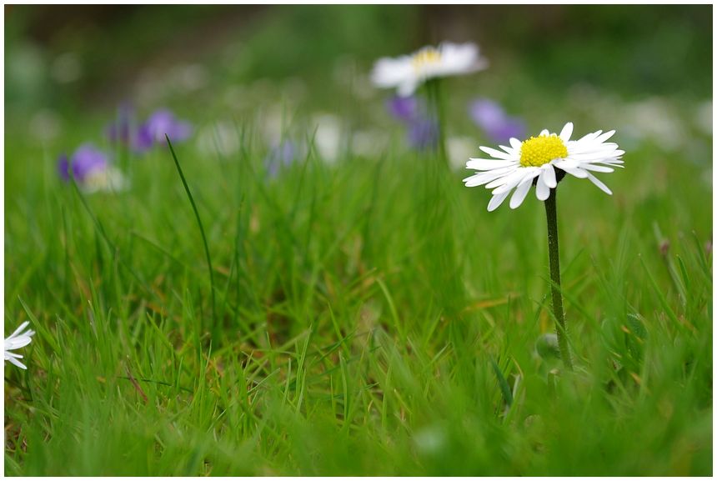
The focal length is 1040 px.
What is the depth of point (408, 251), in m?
0.223
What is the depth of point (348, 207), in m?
0.243
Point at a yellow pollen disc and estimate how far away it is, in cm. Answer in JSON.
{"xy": [542, 150], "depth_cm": 17.1}
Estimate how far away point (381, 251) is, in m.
0.230
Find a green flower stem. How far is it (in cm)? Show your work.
Position in the image: (557, 277)
Endpoints: (550, 190), (565, 367)
Apparent size = √((565 - 550)² + (367 - 190)²) = 178 px
Real size ≈ 2.9 cm
Distance = focal length × real size / apparent size = 1040 × 2.9 / 178 = 16.9 cm
